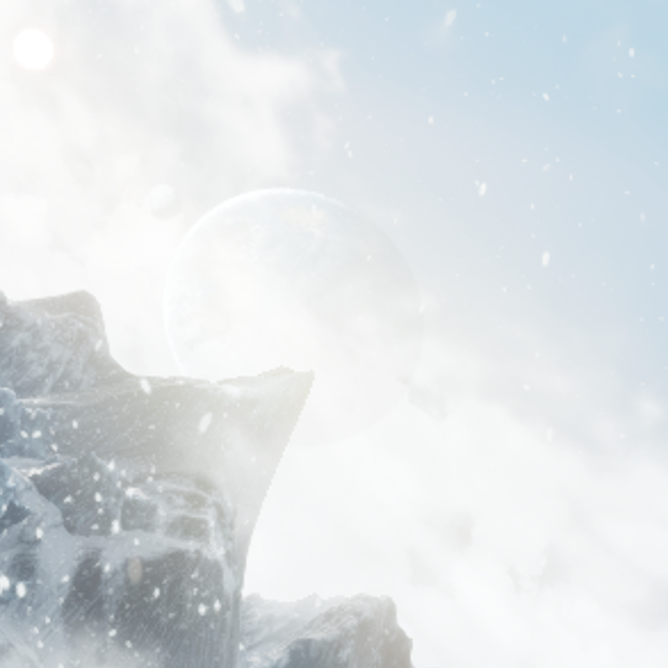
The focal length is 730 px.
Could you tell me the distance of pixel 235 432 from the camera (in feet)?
223

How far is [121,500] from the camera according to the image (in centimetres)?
4745

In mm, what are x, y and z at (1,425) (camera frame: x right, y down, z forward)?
(-26307, 7039, 54330)

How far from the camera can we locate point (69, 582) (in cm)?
4080

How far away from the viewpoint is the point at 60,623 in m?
38.7

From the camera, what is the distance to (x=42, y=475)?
45531mm

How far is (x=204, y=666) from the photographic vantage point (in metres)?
44.6

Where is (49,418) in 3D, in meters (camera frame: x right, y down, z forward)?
(-24.43, 7.01, 59.27)

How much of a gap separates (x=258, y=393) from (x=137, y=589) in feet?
113

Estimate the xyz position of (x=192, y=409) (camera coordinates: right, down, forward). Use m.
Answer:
(-14.09, 6.98, 69.06)

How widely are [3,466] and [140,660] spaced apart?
524 inches

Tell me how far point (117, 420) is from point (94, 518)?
63.6 feet

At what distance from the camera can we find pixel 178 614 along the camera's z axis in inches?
1732

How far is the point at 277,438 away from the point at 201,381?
966 centimetres

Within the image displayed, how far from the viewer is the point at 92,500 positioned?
45.9 meters

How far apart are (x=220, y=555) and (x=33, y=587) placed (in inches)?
664

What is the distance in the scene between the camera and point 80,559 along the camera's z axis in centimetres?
4255
